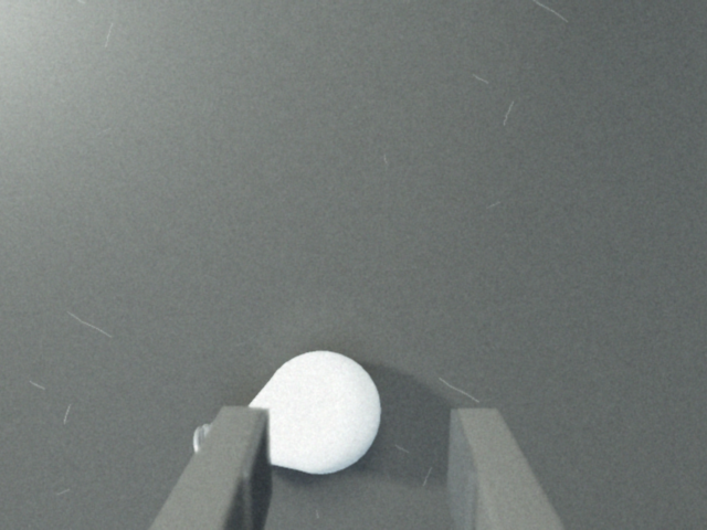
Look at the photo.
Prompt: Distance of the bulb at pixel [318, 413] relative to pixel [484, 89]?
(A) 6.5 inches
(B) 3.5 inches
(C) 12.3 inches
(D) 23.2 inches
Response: A

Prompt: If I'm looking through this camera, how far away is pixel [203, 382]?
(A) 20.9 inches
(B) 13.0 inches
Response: B

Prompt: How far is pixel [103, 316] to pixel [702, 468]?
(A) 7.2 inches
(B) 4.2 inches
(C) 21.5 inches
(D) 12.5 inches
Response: D

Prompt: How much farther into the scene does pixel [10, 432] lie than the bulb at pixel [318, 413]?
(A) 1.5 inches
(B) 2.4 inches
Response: B

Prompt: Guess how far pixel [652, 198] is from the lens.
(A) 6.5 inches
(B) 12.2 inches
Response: B

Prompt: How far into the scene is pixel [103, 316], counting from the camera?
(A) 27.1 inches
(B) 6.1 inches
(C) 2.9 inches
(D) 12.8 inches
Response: D

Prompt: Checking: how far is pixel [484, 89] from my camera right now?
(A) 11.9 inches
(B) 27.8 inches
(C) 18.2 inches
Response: A

